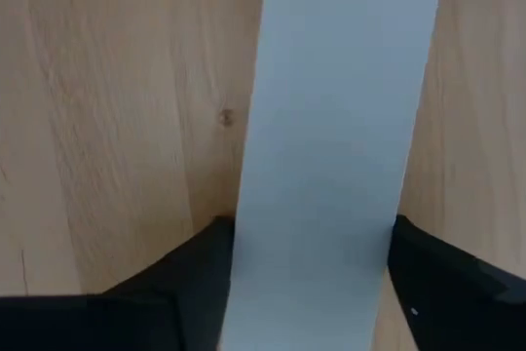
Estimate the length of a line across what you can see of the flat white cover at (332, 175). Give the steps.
Real size ≈ 4.6 cm
Opposite edges: (242, 164), (402, 184)
Apparent size = √((402 - 242)² + (184 - 164)²) = 161 px
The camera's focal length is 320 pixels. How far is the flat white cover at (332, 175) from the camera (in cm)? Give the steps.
Depth = focal length · real size / apparent size = 320 · 4.6 / 161 = 9.1 cm
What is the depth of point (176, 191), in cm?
9.3
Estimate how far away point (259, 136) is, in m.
0.090
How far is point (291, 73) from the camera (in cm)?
8.7
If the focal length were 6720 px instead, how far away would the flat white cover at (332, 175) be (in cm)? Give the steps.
Depth = focal length · real size / apparent size = 6720 · 4.6 / 161 = 192.0 cm
